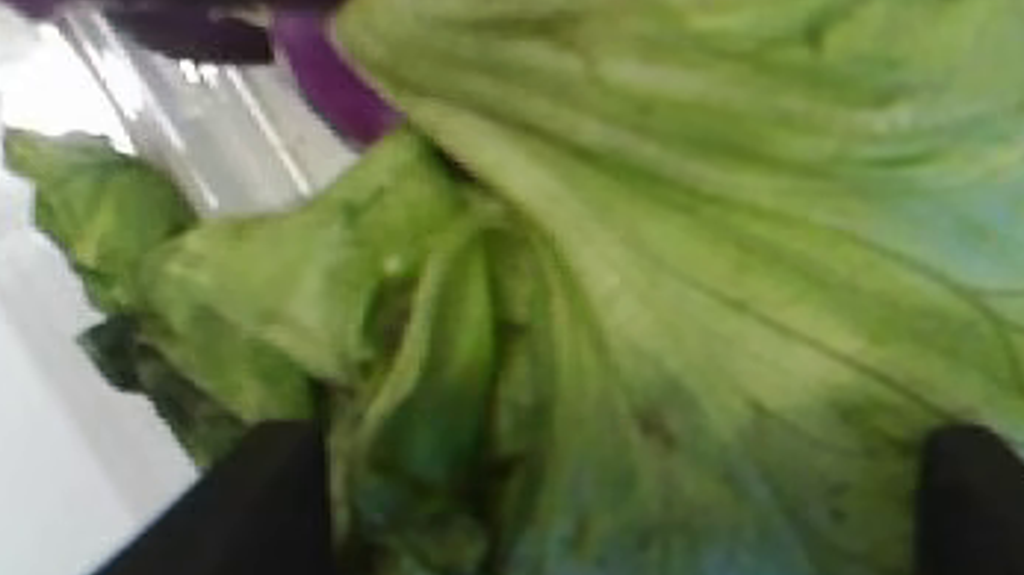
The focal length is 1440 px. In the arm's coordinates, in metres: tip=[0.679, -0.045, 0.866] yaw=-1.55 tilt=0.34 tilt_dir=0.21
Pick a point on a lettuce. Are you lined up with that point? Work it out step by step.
Lettuce: at (798, 358)
Where the gripper would land: (625, 536)
Error right in the image ≈ 0.014 m
Error up in the image ≈ 0.015 m
Image right, in the arm's axes = (cos(yaw), sin(yaw)) = (cos(-1.55), sin(-1.55)) = (0.021, -1.000)
Image up, in the arm's axes = (-sin(yaw), cos(yaw)) = (1.000, 0.021)
Move = error right · image right + error up · image up = 0.014 · (0.021, -1.000) + 0.015 · (1.000, 0.021) = (0.015, -0.014) m
Goal = tip + move = (0.679, -0.045) + (0.015, -0.014) = (0.694, -0.059) m
Distance to move = √(0.015² + (-0.014)²) = 0.021 m
Lined up (within 0.02 m)? 0.021 ≥ 0.02, so no
